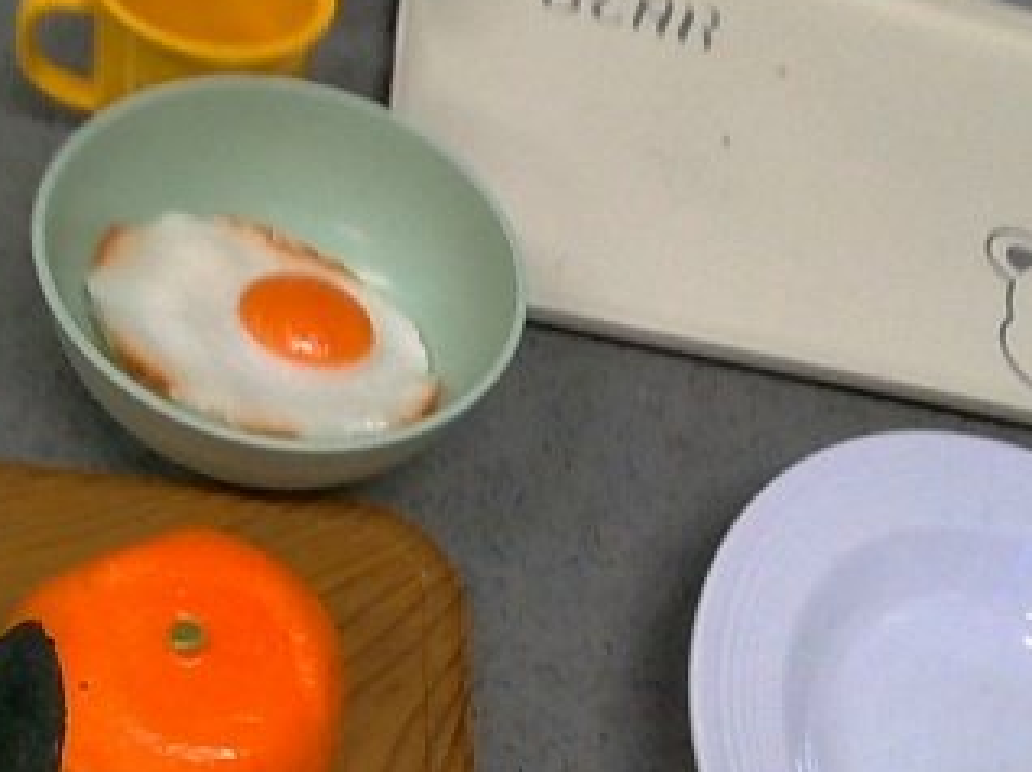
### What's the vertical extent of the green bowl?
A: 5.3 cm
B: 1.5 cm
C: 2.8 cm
A

